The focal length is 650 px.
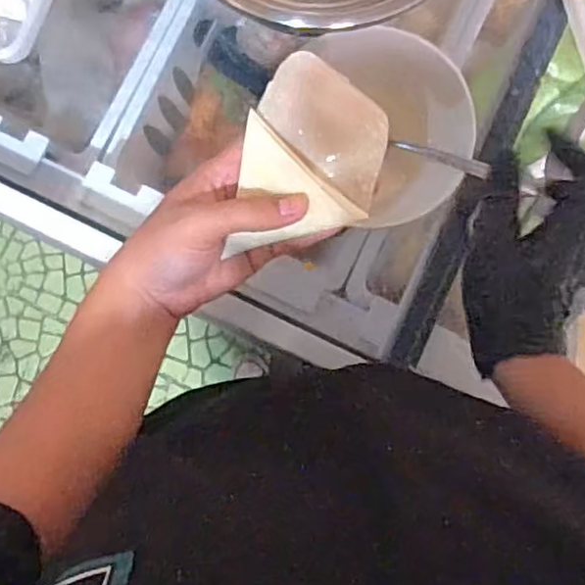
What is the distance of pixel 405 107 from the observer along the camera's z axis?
524 mm

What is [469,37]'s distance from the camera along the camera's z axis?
0.681m

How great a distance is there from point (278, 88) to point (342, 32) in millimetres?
167

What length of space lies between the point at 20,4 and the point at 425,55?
0.358 m

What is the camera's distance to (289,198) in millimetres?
359

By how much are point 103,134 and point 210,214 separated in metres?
0.370

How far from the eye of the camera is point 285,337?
54.2 cm

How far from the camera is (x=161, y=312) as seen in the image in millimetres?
382

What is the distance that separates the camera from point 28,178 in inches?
23.24

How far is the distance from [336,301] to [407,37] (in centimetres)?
24.4

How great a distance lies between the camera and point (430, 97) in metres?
0.511

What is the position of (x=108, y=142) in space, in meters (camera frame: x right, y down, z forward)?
(-0.198, -0.162, 0.665)

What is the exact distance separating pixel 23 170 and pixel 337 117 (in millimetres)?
356

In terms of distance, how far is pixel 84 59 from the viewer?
711 millimetres

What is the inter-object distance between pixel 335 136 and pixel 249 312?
8.32 inches

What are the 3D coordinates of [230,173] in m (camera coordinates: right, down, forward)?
(-0.037, -0.072, 0.378)

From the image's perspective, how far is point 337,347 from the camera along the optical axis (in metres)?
0.541

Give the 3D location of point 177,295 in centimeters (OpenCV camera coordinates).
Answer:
(-6.9, 0.0, 38.5)
